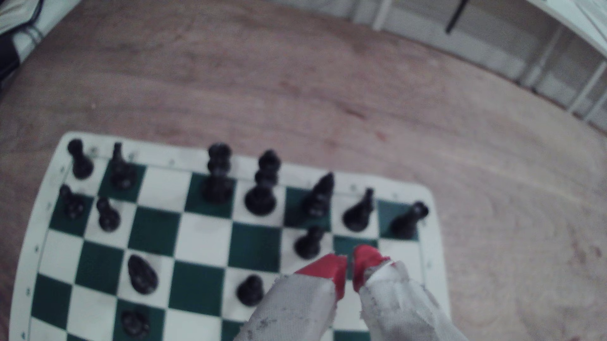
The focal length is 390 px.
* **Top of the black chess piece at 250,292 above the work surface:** 2.8 cm.
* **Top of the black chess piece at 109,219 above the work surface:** 2.5 cm.
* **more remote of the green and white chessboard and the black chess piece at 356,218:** The black chess piece.
